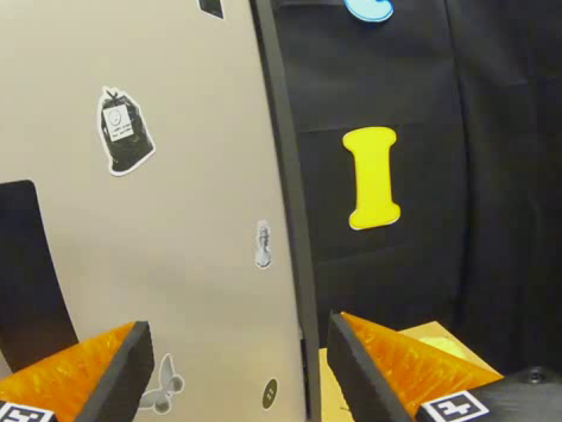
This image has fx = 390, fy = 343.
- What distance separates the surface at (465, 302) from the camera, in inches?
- Approximately 40.4 inches.
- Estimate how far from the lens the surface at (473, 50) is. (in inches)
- Depth: 32.7 inches.
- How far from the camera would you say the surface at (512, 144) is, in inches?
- It's 31.4 inches away.
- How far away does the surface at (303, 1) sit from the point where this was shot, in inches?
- Roughly 30.9 inches.
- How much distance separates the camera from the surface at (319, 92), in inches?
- It's roughly 33.1 inches from the lens.
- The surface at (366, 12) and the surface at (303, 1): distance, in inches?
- Approximately 6.4 inches.
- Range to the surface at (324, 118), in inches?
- About 33.7 inches.
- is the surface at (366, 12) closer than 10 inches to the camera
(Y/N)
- N
